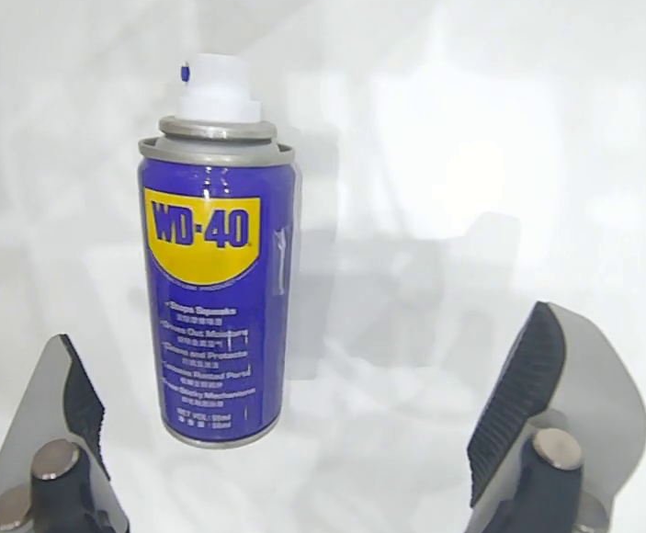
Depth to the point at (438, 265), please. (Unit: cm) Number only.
16
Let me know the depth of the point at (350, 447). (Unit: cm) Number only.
19
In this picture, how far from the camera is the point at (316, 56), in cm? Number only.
14
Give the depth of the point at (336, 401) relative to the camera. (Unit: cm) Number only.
18
